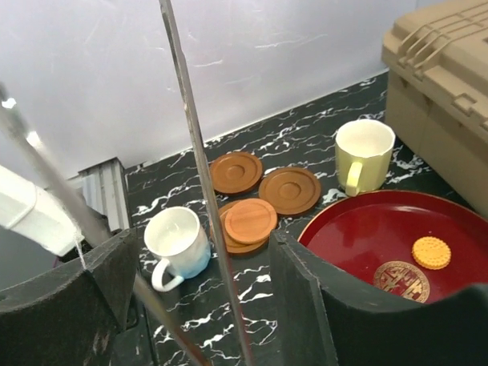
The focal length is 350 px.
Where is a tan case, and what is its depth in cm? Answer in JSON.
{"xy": [472, 100], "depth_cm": 42.1}
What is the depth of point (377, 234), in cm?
53.4
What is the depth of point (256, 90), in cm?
78.0
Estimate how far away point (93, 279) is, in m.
0.094
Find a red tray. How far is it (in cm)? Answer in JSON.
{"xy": [361, 235], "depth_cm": 53.9}
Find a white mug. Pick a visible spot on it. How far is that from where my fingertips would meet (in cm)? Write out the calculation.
Where the fingertips would meet: at (201, 237), depth ≈ 14.9 cm
White mug: at (175, 236), depth ≈ 54.0 cm
Ahead = object depth − fingertip depth = 54.0 − 14.9 = 39.1 cm
Right of the fingertips ≈ -6.1 cm
Down from the fingertips ≈ 4.6 cm
Total distance = √(ahead² + right² + down²) = √(39.1² + (-6.1)² + 4.6²) = 39.8 cm
